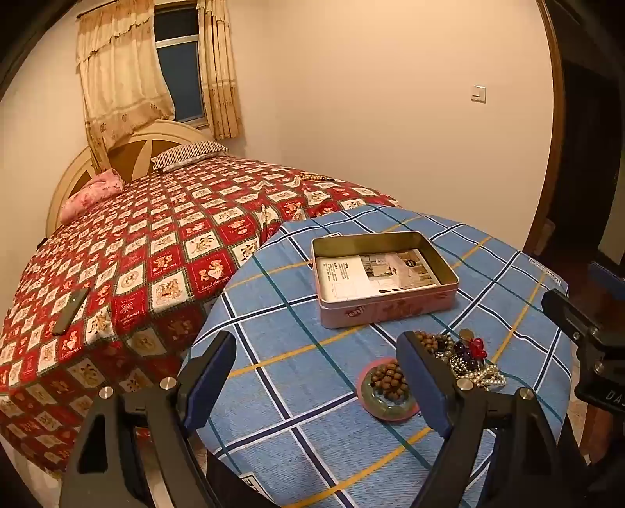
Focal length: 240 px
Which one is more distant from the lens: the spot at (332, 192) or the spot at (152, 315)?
The farther one is the spot at (332, 192).
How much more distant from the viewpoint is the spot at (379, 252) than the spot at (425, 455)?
My estimate is 0.270 meters.
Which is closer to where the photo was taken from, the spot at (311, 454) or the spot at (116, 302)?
Going with the spot at (311, 454).
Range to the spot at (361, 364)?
The depth is 0.256 meters.
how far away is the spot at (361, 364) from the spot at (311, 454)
Approximately 0.119 meters.
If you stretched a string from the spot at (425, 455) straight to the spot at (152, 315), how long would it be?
approx 0.456 meters
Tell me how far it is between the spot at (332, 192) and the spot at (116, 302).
Roughly 0.626 meters.
